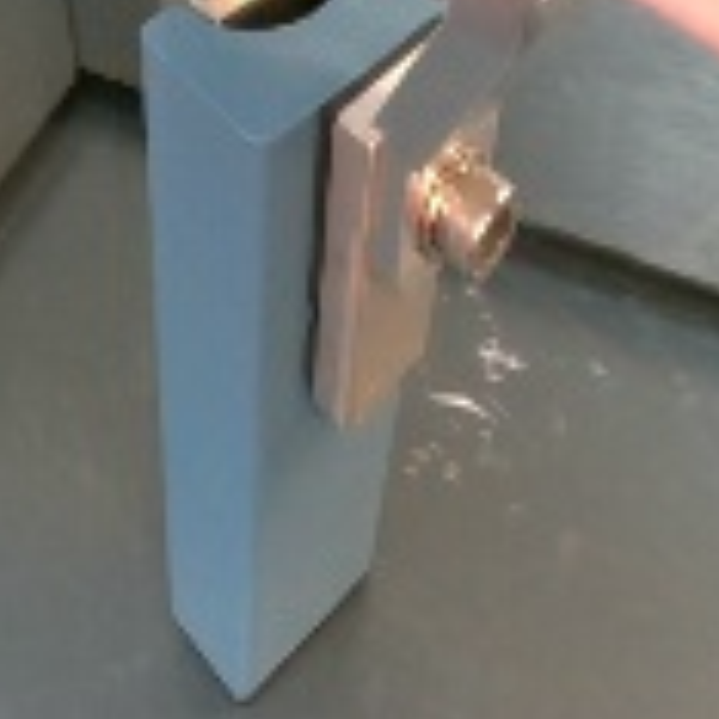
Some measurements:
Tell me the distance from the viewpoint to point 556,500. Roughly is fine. 0.22 meters from the camera.
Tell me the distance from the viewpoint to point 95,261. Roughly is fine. 0.25 meters from the camera.
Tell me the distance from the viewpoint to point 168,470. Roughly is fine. 0.17 meters from the camera.
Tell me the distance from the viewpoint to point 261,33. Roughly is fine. 0.14 meters from the camera.
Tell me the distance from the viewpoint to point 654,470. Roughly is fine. 0.22 meters from the camera.
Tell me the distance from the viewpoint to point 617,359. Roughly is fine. 0.24 meters from the camera.
